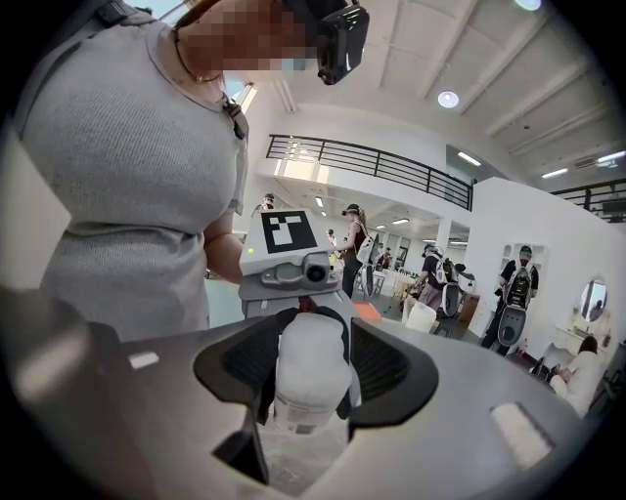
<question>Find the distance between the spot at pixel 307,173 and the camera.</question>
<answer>The depth is 3545 millimeters.</answer>
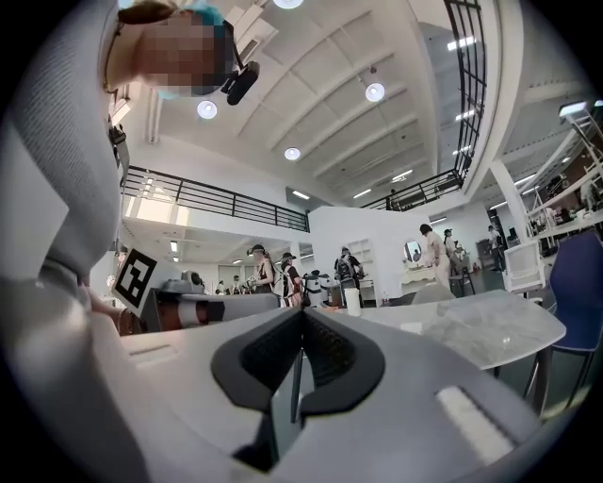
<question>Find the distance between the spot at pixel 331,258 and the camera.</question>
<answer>The depth is 4837 millimeters.</answer>
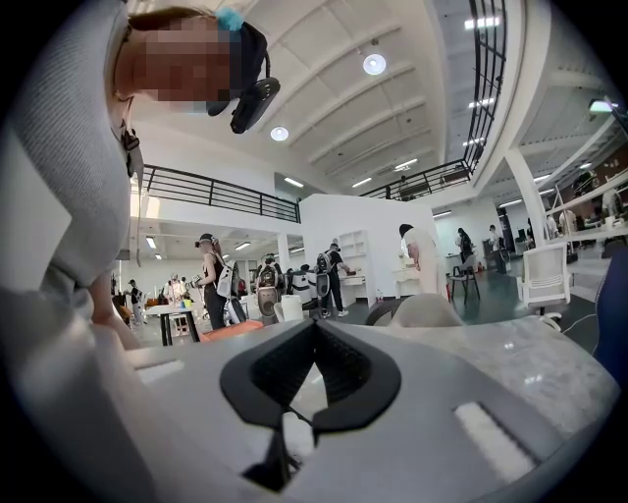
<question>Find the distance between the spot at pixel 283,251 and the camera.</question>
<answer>The depth is 4523 millimeters.</answer>
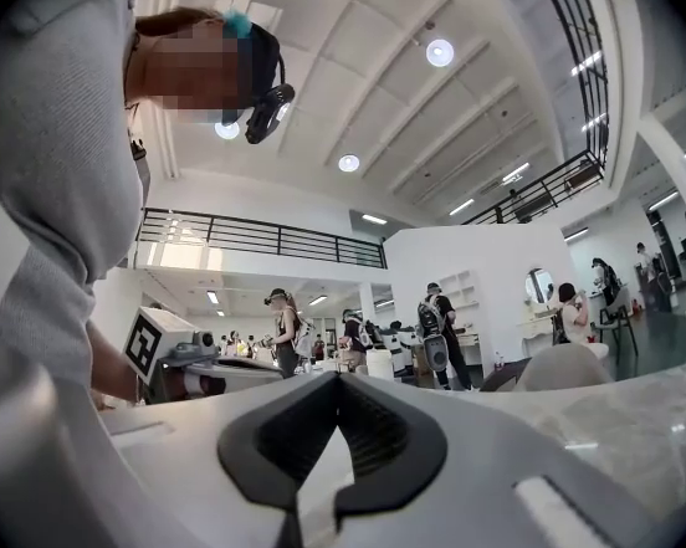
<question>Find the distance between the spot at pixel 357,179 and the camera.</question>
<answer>The depth is 6274 millimeters.</answer>
